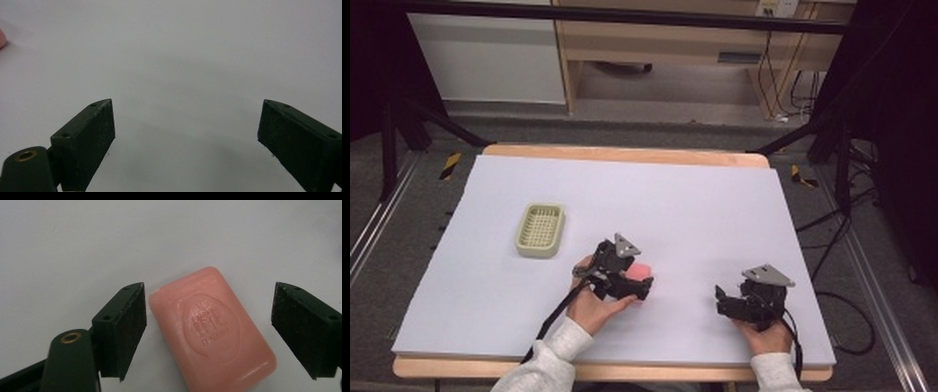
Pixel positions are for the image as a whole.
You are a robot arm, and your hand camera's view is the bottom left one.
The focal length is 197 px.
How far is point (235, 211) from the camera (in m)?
0.194
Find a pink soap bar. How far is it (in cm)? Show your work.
Position in the image: (212, 331)
Edges: (172, 353), (249, 317)
Size in the image = √((249 − 172)² + (353 − 317)²) = 85 px
Physical size ≈ 5.1 cm
Distance from the camera = focal length × physical size ÷ size in the image = 197 × 5.1 ÷ 85 = 11.8 cm
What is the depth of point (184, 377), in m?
0.111
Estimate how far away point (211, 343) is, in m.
0.113
